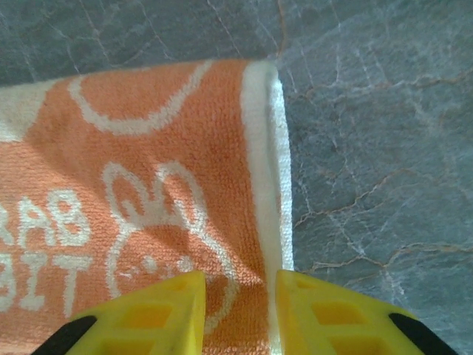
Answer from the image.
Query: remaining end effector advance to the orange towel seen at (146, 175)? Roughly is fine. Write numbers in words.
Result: Two centimetres
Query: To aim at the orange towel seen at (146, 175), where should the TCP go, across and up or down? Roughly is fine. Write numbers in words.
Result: Left: three centimetres, up: three centimetres
